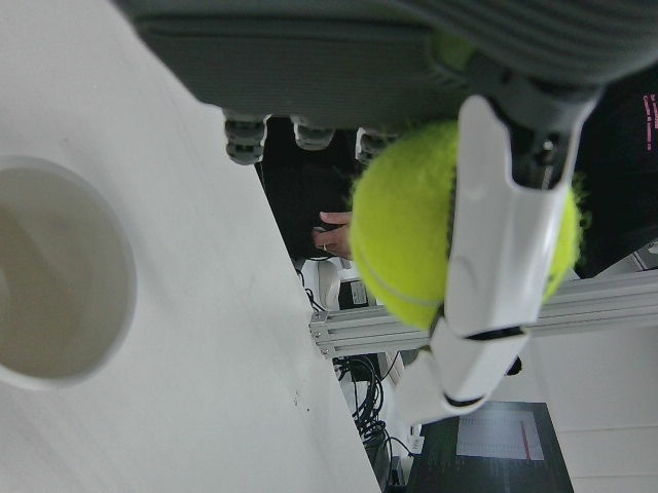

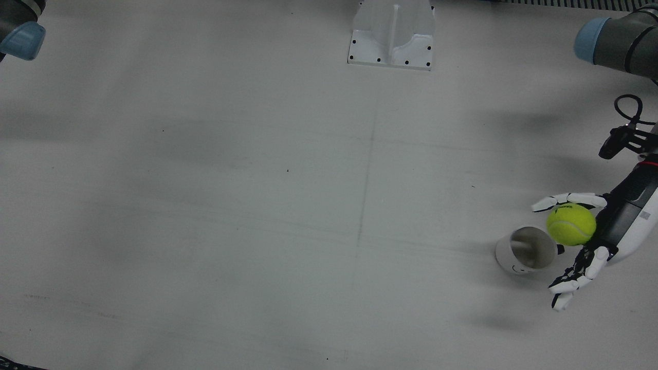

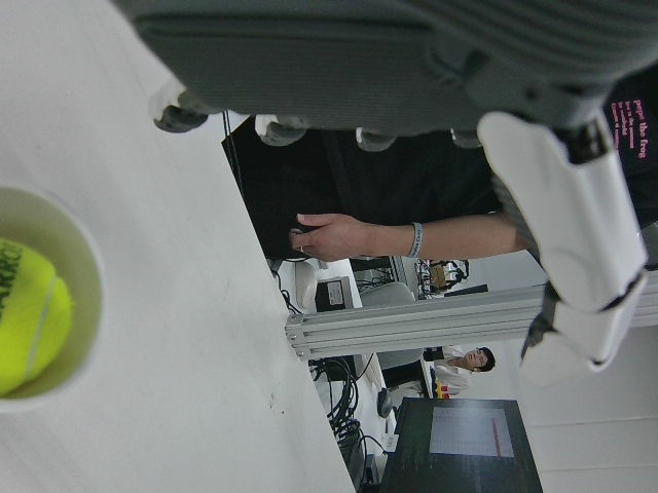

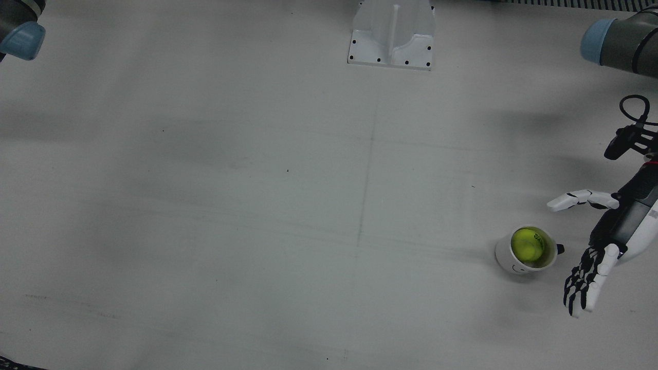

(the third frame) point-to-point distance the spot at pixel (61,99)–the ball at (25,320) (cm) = 20.4
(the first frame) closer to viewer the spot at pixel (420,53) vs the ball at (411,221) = spot at pixel (420,53)
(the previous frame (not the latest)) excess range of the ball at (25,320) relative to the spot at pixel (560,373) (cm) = 5.0
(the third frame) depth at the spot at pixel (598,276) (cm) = 12.7
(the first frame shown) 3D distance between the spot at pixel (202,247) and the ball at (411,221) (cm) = 39.6
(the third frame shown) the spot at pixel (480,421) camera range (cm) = 131.2
